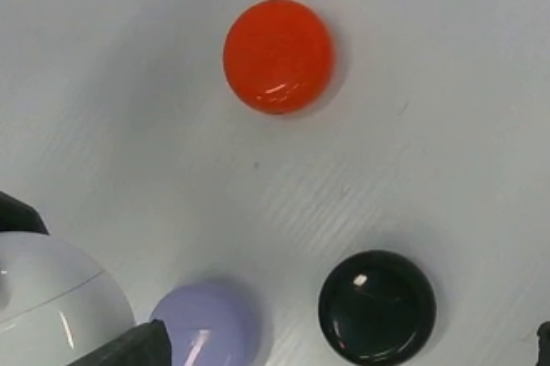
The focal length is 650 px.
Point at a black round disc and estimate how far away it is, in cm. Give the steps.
Pixel: (377, 300)
Opposite edges: (319, 308), (435, 308)
Size in pixels = 435 - 319 = 116 px
Real size ≈ 4.8 cm
Depth = focal length × real size / size in pixels = 650 × 4.8 / 116 = 26.9 cm
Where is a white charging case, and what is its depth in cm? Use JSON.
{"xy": [54, 305], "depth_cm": 13.0}
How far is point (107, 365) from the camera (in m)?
0.114
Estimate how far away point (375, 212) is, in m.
0.283
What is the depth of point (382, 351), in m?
0.261
